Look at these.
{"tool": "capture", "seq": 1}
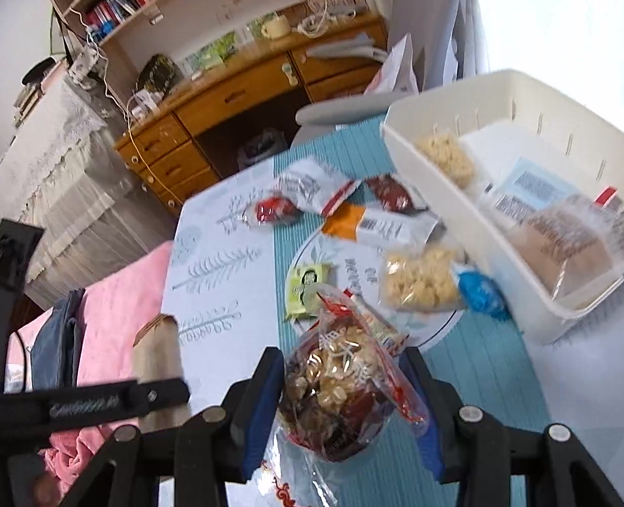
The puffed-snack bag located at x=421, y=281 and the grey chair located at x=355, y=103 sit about 398 millimetres from each other.
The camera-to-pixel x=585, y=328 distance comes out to 199 millimetres.
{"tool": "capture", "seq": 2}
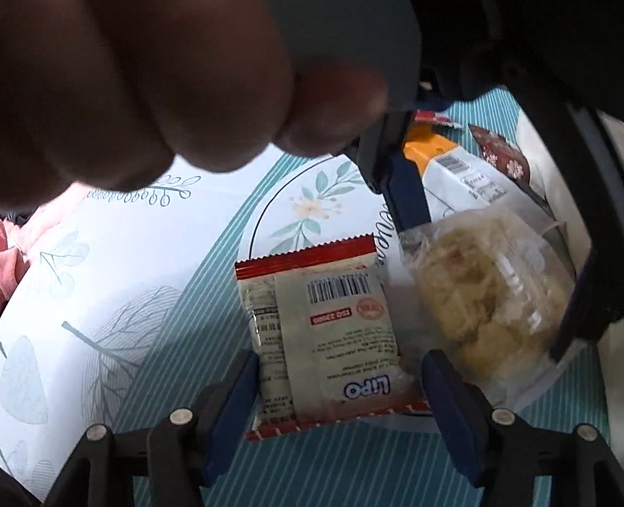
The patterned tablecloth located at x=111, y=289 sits 175 millimetres from the camera.
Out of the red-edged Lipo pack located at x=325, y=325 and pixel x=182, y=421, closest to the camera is pixel x=182, y=421.
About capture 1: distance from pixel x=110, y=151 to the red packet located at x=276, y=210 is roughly 1296 millimetres
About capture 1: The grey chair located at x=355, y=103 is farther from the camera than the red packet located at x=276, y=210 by 117 millimetres.
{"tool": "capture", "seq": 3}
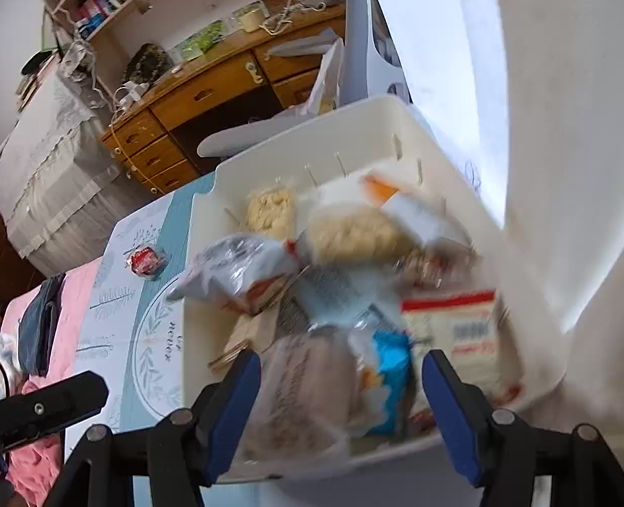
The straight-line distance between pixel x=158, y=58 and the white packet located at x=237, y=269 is 1683 millimetres.
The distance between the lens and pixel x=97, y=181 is 1250 millimetres.
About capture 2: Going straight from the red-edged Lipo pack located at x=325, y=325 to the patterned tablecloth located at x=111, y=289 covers 147 millimetres.
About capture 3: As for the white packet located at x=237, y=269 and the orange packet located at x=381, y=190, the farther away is the orange packet.
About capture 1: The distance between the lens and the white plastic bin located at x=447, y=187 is 250 millimetres.
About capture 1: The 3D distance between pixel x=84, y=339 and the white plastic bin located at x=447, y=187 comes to 1000 millimetres.
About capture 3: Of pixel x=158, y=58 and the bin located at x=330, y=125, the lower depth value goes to the bin located at x=330, y=125.
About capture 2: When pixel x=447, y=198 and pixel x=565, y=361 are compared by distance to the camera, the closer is pixel x=565, y=361.
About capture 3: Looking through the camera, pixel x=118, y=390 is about 351 millimetres away.
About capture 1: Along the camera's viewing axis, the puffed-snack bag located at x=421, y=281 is 269 millimetres out.
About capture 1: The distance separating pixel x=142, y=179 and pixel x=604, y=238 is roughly 1630 millimetres.
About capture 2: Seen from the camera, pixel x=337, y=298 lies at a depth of 132 millimetres.
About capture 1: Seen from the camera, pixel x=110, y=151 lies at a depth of 1205 millimetres.
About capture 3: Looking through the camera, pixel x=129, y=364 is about 368 millimetres away.
